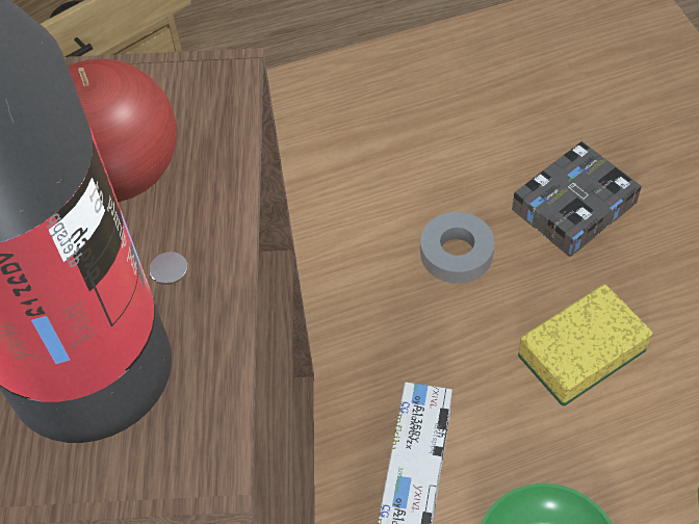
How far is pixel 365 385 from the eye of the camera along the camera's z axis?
0.925 meters

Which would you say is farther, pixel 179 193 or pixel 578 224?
pixel 578 224

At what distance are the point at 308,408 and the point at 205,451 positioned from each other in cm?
43.6

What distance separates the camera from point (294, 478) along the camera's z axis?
0.871 meters

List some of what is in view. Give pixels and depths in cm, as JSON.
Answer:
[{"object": "box", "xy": [575, 198], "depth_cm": 99.3}, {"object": "coin", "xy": [169, 268], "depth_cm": 52.8}]

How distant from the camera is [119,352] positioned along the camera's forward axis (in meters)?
0.440

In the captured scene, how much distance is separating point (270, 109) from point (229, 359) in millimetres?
200

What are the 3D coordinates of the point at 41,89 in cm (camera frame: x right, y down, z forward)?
(-9.6, -5.4, 33.5)

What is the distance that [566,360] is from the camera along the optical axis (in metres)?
0.892

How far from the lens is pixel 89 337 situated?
41.9 centimetres

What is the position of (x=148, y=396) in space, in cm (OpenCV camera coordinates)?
(-9.0, 6.0, 47.9)

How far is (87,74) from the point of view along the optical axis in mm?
516

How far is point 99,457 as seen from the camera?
0.474m

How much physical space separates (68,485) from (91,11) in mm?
1398

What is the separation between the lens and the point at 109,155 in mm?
508

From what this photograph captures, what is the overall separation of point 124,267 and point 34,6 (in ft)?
5.242
